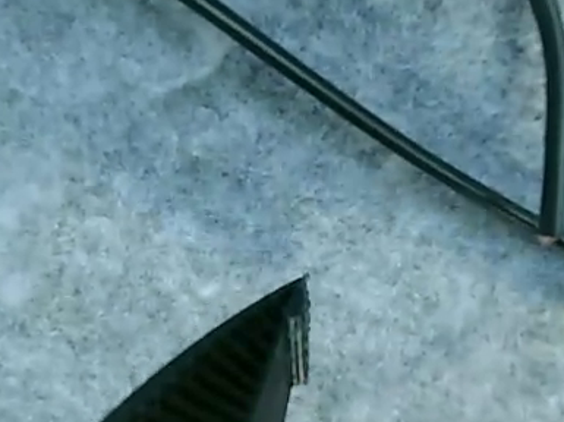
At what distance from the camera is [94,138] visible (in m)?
0.15

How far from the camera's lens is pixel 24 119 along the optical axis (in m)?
0.15

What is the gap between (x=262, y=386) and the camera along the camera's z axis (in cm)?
10.6

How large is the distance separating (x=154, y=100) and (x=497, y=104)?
74 mm

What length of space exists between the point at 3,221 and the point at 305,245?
7.0 cm

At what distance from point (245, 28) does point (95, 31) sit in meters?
0.03

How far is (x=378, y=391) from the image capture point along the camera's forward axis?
0.517 ft

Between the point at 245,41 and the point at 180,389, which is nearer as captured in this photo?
the point at 180,389

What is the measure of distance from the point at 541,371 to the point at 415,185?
0.176 ft

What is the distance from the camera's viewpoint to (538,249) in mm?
144

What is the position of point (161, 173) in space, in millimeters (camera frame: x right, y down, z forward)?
(-27, -8, 152)

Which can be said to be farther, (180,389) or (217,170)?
(217,170)

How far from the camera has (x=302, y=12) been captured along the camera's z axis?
0.14m

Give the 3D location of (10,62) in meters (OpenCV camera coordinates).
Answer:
(-0.059, -0.032, 0.151)

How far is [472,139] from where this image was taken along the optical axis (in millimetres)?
139

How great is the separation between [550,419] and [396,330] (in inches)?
1.69

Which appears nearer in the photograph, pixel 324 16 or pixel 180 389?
pixel 180 389

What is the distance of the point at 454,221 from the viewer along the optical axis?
14.5 cm

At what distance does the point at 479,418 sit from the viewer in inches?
6.12

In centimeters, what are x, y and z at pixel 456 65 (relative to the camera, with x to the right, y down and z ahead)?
(3.6, -3.0, 13.5)

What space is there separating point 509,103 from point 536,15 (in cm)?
1.8
